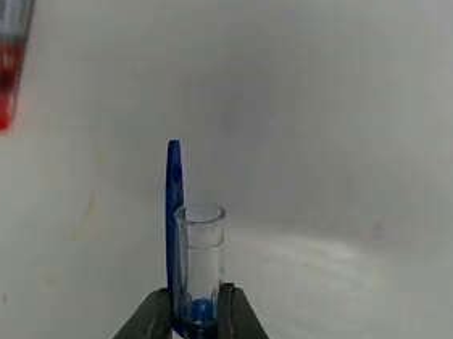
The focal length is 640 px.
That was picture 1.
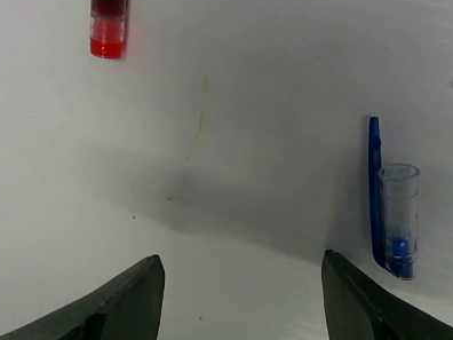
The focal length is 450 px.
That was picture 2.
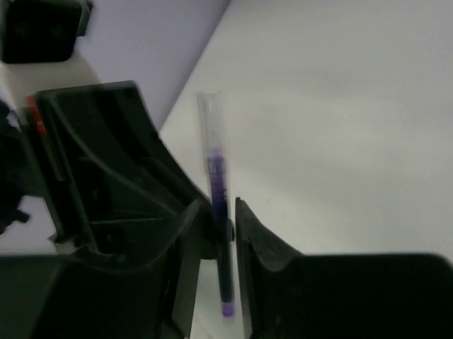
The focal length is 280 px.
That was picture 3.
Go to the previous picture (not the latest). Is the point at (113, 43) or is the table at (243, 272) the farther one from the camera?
the table at (243, 272)
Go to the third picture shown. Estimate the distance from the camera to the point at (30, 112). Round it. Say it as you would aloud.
fifteen centimetres
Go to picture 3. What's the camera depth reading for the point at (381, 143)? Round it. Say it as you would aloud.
thirty centimetres
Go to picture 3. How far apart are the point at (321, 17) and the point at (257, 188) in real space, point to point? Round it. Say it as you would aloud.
thirty-one centimetres
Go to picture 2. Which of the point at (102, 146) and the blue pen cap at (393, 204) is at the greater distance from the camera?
the point at (102, 146)
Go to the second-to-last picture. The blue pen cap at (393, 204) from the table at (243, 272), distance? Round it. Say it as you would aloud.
six centimetres
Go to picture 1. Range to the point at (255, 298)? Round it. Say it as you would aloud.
eighteen centimetres
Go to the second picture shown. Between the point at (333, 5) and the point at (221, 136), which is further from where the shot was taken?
the point at (221, 136)
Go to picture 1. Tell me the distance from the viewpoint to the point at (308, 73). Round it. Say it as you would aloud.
sixteen centimetres
